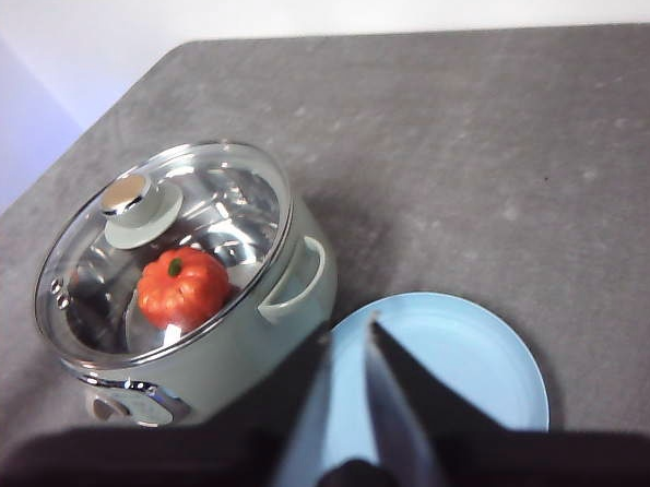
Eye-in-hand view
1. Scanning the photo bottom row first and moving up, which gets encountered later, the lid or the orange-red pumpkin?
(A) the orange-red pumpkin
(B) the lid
B
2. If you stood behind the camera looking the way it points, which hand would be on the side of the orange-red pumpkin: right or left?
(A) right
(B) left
B
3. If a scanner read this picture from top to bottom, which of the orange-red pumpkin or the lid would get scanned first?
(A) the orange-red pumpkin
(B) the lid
B
